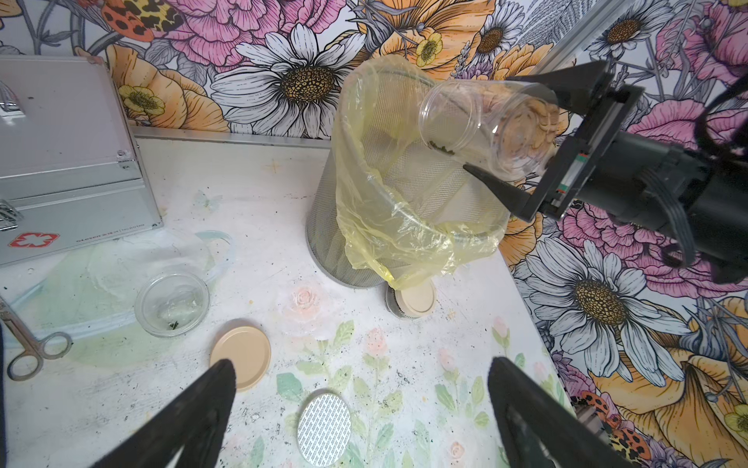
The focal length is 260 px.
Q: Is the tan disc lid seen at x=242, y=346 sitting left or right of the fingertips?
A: left
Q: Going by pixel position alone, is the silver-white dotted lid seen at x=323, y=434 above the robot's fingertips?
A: no
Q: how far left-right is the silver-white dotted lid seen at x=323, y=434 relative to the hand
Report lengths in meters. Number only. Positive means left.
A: +0.061
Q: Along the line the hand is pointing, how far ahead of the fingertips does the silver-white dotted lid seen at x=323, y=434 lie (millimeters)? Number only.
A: 149
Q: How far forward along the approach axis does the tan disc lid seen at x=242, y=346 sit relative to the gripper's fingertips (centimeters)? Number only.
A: 20.5
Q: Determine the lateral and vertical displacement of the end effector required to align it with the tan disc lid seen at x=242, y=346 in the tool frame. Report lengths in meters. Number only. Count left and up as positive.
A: +0.179, -0.231
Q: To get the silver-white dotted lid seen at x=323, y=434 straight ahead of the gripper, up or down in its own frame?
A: down
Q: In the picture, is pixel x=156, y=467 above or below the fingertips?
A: below
